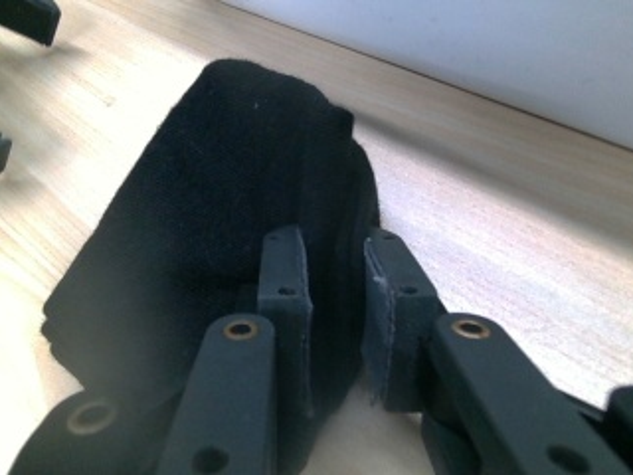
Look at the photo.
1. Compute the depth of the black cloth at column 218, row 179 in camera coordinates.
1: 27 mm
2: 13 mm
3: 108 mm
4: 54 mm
3
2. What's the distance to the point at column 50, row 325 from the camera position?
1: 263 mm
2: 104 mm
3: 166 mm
2
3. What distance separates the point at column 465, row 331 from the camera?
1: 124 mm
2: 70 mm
2
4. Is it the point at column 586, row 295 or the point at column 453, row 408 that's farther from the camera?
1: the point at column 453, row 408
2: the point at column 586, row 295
2
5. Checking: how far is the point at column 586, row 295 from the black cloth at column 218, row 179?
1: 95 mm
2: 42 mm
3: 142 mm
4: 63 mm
1
